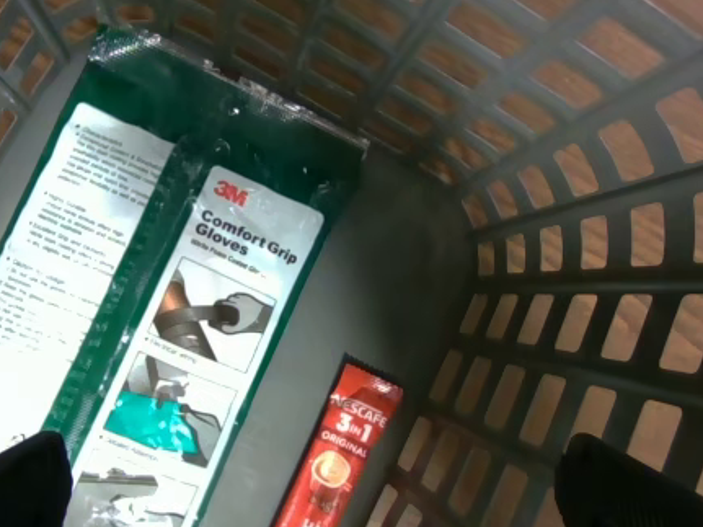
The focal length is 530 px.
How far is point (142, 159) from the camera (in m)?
0.254
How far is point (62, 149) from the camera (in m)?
0.248
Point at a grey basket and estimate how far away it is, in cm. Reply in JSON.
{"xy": [571, 271], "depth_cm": 21.8}
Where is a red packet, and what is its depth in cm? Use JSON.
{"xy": [364, 398], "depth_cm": 27.2}
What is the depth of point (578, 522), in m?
0.088
